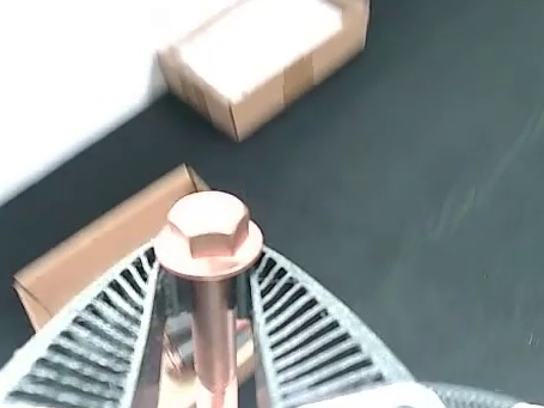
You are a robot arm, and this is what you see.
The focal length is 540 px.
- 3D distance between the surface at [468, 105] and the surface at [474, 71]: 6.5 centimeters
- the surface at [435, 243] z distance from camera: 51.0 centimeters
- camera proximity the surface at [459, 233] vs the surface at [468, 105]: the surface at [459, 233]
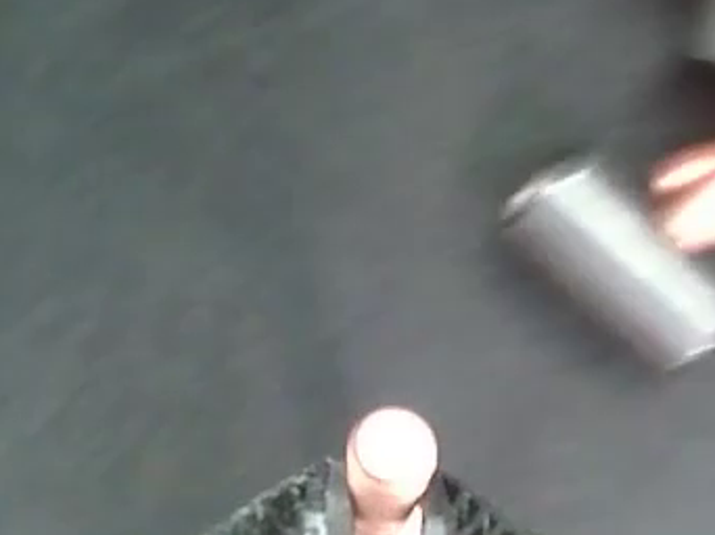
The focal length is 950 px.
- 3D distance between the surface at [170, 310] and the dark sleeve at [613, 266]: 8.5 centimeters
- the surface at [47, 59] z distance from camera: 17.5 centimeters
